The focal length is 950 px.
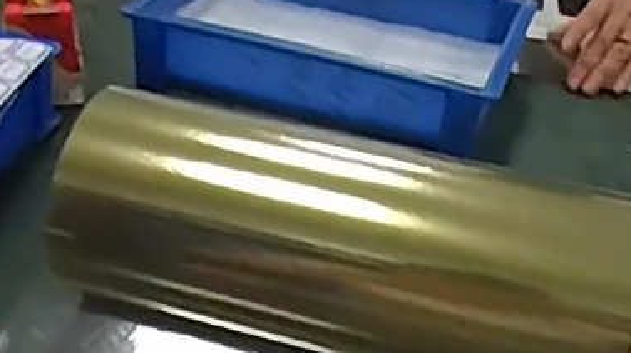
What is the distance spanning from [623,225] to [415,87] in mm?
241

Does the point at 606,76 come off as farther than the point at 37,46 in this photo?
Yes

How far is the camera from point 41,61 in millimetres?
657

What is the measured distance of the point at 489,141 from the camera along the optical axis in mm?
748

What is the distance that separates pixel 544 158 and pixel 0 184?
0.401 m

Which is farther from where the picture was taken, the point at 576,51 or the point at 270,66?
the point at 576,51

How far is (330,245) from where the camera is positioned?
20.13 inches

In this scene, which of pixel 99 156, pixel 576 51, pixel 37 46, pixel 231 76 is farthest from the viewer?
pixel 576 51

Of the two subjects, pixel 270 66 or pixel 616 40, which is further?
pixel 616 40

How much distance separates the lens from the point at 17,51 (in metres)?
0.647

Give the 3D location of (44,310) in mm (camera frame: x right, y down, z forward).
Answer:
(-147, 72, 522)

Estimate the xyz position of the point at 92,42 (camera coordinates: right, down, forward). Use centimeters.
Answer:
(-19.6, -11.8, 84.2)

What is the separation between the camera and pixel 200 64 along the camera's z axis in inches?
29.18

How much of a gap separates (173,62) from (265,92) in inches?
3.03

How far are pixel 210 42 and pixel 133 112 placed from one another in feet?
0.778

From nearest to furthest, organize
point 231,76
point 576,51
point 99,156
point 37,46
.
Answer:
point 99,156, point 37,46, point 231,76, point 576,51

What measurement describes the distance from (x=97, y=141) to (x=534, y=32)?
563 mm

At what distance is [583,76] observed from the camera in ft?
2.707

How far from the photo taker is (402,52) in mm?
866

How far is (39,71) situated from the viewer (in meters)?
0.667

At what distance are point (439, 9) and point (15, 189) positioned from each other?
1.340 ft

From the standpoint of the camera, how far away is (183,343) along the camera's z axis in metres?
0.610

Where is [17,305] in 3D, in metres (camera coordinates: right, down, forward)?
(-0.158, 0.068, 0.512)
